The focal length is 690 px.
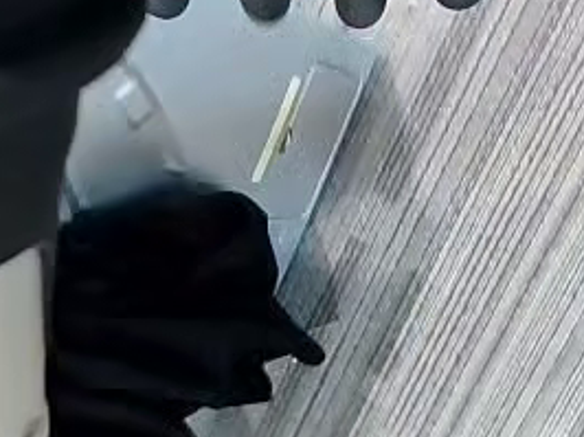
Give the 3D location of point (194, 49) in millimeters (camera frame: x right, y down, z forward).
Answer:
(-53, -93, 377)

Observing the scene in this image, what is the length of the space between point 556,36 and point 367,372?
33.0cm

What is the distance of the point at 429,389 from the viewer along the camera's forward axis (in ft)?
1.972

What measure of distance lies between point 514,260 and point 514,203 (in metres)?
0.046

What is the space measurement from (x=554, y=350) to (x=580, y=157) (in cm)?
15.3

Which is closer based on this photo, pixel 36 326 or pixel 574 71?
pixel 36 326

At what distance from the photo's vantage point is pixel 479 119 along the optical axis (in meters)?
0.569

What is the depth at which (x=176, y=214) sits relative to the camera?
0.430 meters

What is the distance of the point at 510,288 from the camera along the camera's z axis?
1.845 ft

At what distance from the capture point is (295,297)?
0.669m

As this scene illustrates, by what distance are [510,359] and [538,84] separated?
0.730 ft

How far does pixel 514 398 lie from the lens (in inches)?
22.23

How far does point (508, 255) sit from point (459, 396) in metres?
0.126

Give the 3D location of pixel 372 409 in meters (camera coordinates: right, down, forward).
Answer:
(0.073, 0.171, 0.631)

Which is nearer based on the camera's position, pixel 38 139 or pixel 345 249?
pixel 38 139

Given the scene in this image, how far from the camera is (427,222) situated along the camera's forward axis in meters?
0.596

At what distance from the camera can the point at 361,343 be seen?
63.4 cm

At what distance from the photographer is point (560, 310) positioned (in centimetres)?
54.4

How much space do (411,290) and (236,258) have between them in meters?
0.208

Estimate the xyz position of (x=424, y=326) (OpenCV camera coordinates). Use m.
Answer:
(0.116, 0.093, 0.601)
